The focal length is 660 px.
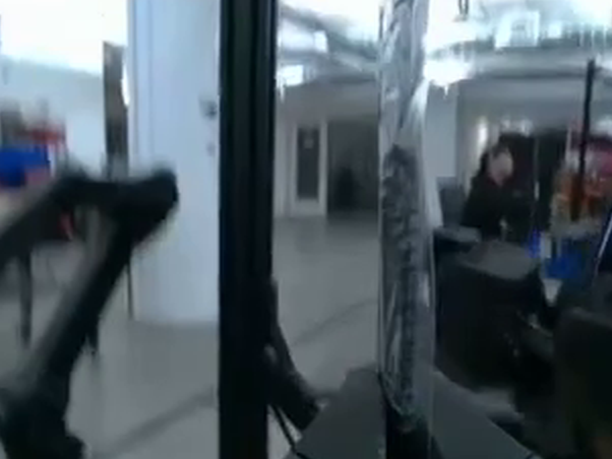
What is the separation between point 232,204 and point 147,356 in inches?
136.61

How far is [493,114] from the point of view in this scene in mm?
4186

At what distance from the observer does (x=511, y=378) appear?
0.26 m

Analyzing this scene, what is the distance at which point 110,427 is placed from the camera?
286.6cm

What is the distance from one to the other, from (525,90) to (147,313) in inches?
108.38

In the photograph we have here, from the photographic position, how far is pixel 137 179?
0.66 metres

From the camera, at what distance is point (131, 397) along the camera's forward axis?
3210 mm

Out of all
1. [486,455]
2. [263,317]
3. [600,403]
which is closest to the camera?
[486,455]

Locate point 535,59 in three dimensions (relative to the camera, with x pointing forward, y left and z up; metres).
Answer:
(4.432, -1.527, 1.121)

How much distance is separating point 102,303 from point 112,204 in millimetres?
104

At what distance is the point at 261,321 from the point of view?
0.53 meters

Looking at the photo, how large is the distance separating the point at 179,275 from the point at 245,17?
369.5cm

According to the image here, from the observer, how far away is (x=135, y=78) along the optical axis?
3749 mm

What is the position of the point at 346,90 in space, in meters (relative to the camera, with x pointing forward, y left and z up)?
(4.429, -0.271, 0.906)

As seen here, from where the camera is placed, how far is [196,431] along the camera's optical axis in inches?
111.56

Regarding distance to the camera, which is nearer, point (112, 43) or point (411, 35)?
point (411, 35)

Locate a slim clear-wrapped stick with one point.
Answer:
[393,159]

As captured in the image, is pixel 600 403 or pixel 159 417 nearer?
pixel 600 403
